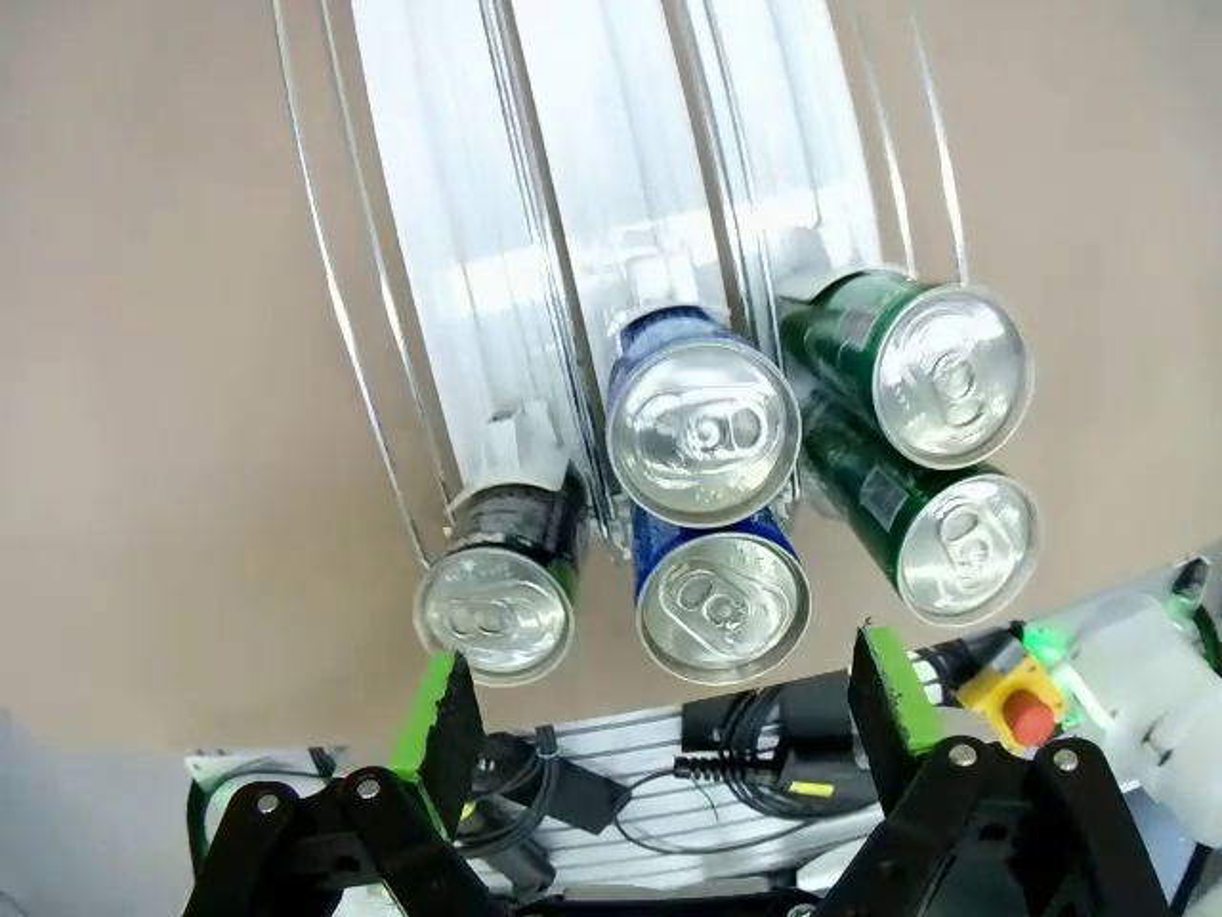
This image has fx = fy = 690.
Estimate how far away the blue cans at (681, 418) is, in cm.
18.1
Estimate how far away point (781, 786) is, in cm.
52.4
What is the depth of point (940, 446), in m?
0.18
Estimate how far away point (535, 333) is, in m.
0.30
